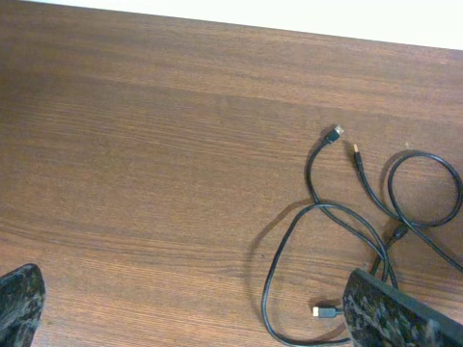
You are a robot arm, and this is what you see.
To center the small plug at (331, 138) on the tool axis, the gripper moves 0.200 meters to the right and 0.089 meters down.
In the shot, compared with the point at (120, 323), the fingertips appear higher.
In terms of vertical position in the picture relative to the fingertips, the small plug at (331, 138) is further up.
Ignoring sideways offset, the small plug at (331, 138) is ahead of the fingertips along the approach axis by 0.382 meters.
